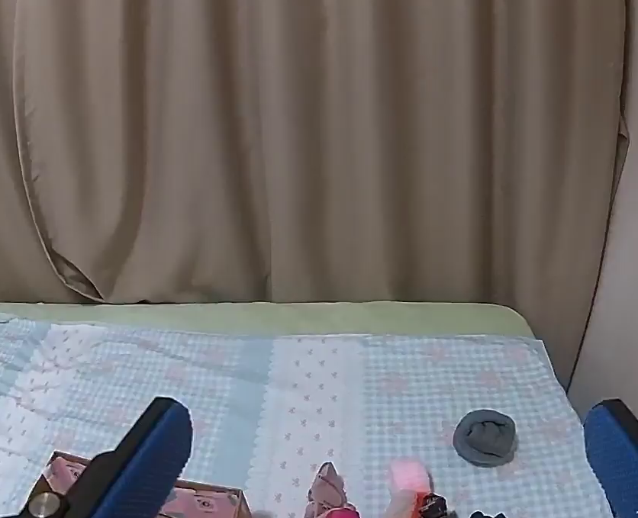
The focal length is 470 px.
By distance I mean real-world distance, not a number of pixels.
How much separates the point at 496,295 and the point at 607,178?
411 mm

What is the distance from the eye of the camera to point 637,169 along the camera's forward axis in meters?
0.729

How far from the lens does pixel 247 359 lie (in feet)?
2.892

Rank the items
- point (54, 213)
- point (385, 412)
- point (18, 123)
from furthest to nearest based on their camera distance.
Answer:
point (54, 213) > point (18, 123) > point (385, 412)

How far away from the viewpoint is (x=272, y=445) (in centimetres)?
70.9

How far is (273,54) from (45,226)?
673mm

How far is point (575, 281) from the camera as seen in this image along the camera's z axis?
0.935 metres

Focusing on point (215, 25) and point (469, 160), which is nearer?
point (215, 25)

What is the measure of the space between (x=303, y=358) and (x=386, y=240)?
1.087ft

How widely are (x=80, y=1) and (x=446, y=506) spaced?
1135mm

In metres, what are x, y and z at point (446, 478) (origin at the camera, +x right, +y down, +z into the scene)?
(0.183, 0.331, 0.630)

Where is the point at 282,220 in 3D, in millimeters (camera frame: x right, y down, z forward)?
(-81, -86, 1035)

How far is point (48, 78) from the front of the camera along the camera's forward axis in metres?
0.832

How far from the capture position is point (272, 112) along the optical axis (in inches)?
35.83

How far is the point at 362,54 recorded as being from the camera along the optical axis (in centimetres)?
83.0

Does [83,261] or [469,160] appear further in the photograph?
[83,261]

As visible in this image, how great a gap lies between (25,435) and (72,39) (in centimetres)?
77.9

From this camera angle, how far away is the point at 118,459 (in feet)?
0.276

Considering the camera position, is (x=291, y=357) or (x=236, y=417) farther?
(x=291, y=357)

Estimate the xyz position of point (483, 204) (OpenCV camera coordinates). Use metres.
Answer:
(0.367, -0.124, 1.003)

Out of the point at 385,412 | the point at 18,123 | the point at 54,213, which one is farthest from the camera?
the point at 54,213

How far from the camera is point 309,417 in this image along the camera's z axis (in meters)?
0.760

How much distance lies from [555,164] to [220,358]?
77.5cm
